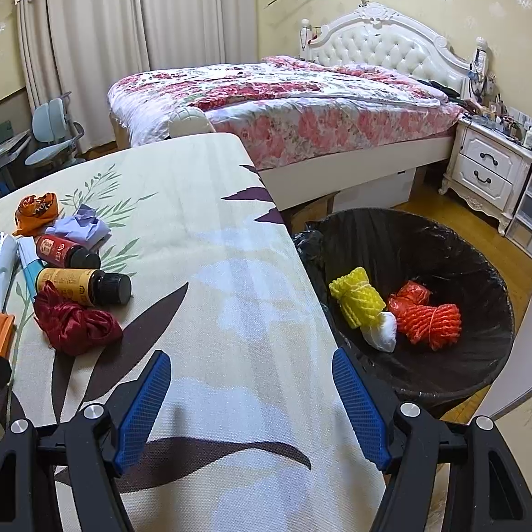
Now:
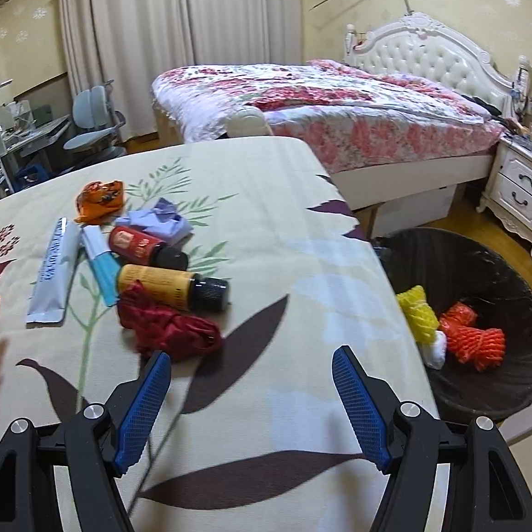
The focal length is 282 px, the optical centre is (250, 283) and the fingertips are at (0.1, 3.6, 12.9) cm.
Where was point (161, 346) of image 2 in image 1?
[63, 339]
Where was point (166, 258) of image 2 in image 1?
[78, 259]
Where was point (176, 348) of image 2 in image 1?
[78, 340]
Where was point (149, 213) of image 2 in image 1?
[71, 220]
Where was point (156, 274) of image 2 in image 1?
[65, 274]
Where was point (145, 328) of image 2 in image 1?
[52, 324]
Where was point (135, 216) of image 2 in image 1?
[60, 224]
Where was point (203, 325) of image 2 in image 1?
[100, 317]
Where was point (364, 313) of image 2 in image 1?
[268, 296]
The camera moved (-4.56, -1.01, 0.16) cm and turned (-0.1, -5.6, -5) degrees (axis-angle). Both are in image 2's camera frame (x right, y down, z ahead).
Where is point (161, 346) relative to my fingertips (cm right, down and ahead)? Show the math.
Same point in image 1: (63, 339)
Lens distortion: too large to triangulate
Depth: about 13.5 cm
Right of the camera: about -4.5 cm
Down from the camera: about 3.2 cm
Offset = (right, down, depth) - fingertips = (-4.5, 3.2, 13.5) - (0.1, 3.6, 12.9) = (-4.6, -0.4, 0.6) cm
If I closed now, would that point be between the fingertips? maybe
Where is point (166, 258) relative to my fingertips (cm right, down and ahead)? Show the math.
Same point in image 1: (78, 259)
Lens distortion: too large to triangulate
Depth: about 17.7 cm
Right of the camera: about -5.5 cm
Down from the camera: about -1.6 cm
Offset = (right, down, depth) - fingertips = (-5.5, -1.6, 17.7) - (0.1, 3.6, 12.9) = (-5.6, -5.2, 4.8) cm
If I closed now, would that point be between the fingertips? no
